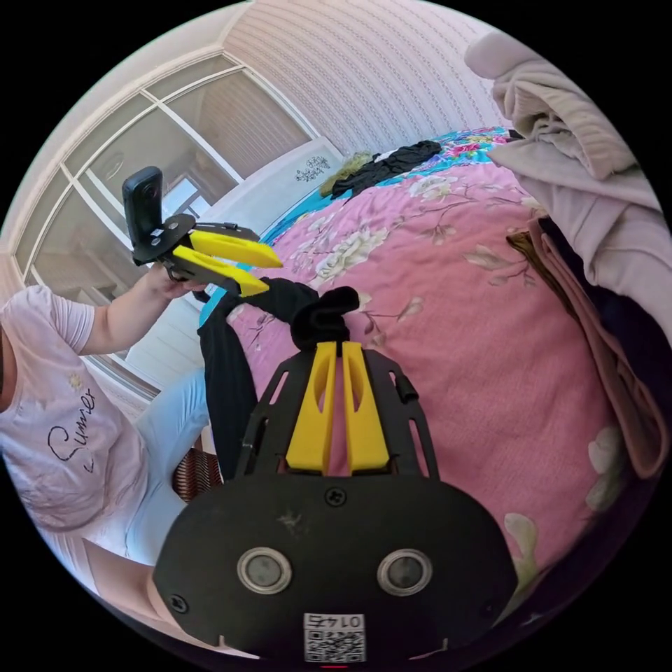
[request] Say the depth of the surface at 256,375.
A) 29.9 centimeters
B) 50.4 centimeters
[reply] A
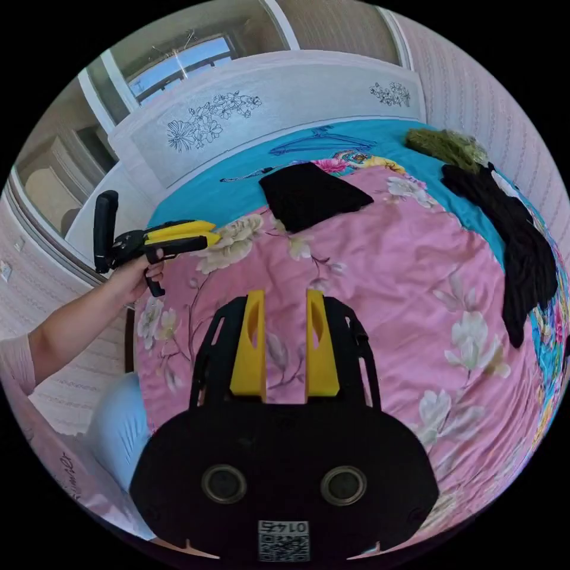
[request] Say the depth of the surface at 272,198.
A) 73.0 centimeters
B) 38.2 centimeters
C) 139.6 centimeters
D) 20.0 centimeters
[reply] B
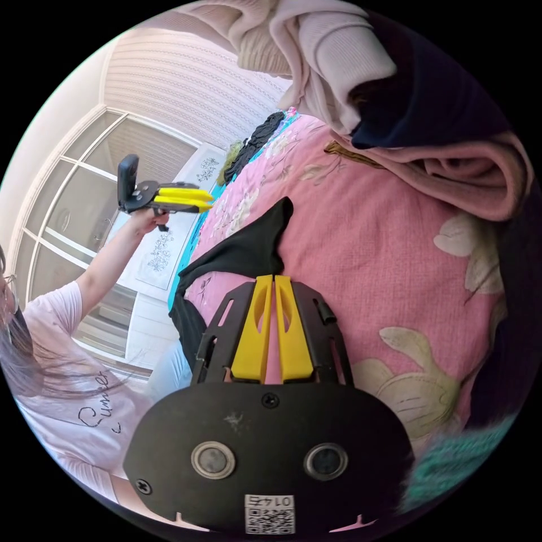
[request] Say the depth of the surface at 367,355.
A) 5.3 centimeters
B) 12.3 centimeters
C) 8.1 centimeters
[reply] C
